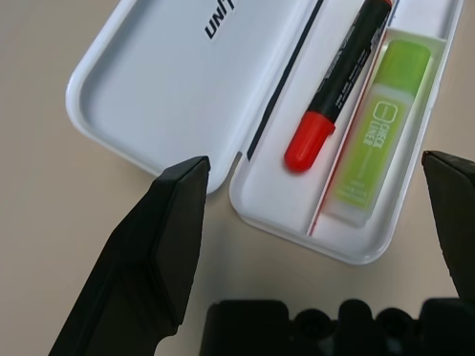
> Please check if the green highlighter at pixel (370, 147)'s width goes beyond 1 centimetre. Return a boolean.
true
